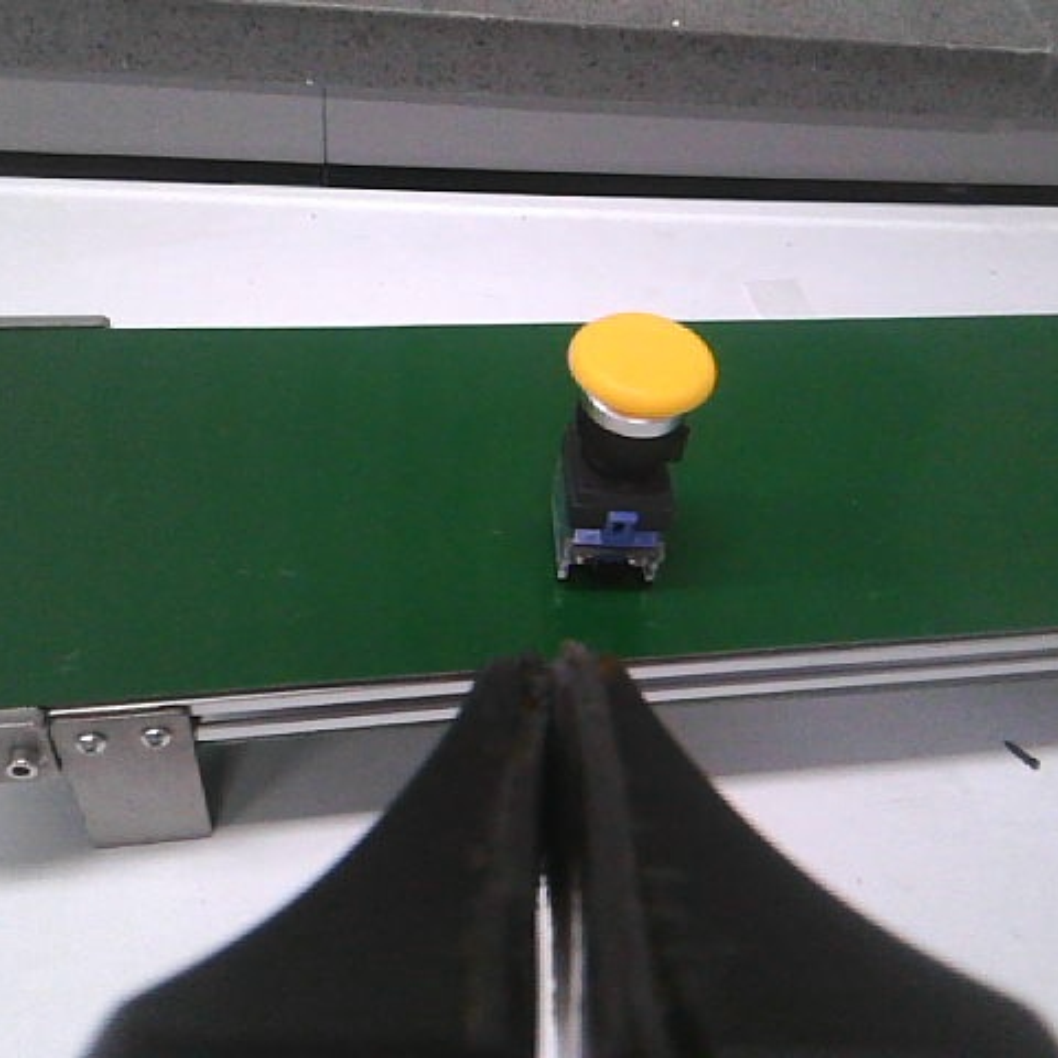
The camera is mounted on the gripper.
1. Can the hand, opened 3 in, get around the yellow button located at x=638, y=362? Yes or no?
yes
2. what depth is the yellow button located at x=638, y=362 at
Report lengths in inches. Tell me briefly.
10.8 in.
